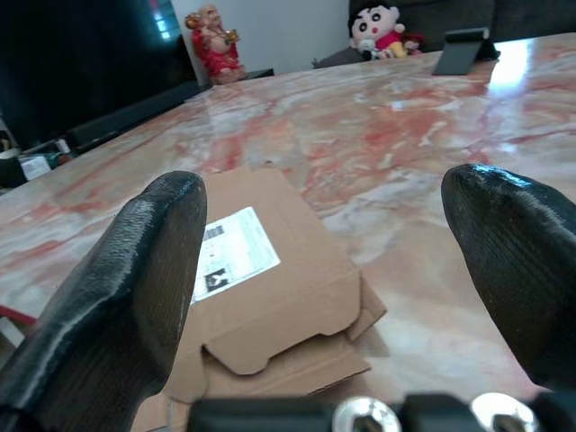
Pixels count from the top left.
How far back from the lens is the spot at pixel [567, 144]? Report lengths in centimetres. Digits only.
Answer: 34.1
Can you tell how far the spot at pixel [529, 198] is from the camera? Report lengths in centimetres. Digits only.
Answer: 6.9
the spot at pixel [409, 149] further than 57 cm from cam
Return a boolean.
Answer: false
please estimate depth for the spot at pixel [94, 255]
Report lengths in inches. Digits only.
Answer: 2.4
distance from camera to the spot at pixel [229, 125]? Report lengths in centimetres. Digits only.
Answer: 67.9
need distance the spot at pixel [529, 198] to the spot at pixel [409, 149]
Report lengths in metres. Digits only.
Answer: 0.357
